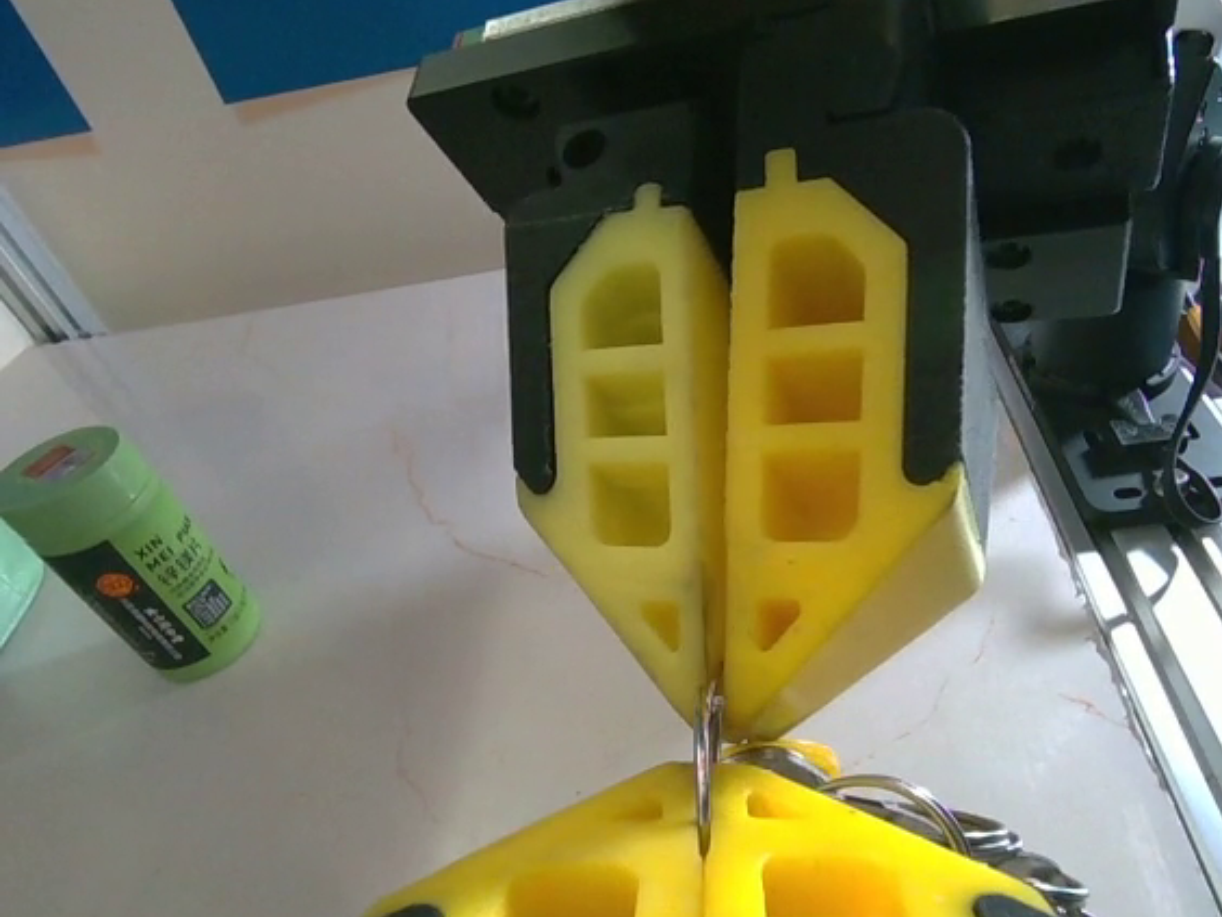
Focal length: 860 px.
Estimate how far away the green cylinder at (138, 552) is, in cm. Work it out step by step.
Real span ≈ 11.4 cm
Edges: (33, 447), (239, 653)
Span in pixels = sqrt((239 - 33)^2 + (653 - 447)^2) = 291 px
Depth = focal length * real span / span in pixels = 860 * 11.4 / 291 = 33.7 cm
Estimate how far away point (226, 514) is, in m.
0.463
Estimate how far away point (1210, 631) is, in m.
0.302
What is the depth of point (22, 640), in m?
0.414
